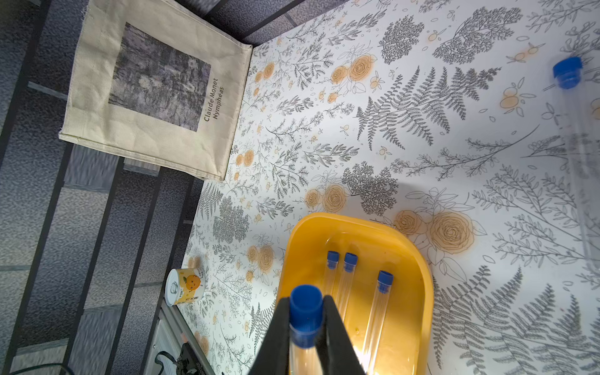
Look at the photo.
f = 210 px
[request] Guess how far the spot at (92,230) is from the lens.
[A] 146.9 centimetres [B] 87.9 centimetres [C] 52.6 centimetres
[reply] [C] 52.6 centimetres
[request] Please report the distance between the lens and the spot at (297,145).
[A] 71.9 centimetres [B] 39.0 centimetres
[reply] [B] 39.0 centimetres
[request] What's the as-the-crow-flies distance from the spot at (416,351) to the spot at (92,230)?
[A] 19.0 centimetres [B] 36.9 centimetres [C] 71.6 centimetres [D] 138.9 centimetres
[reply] [C] 71.6 centimetres
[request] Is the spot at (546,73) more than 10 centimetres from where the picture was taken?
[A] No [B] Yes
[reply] [B] Yes
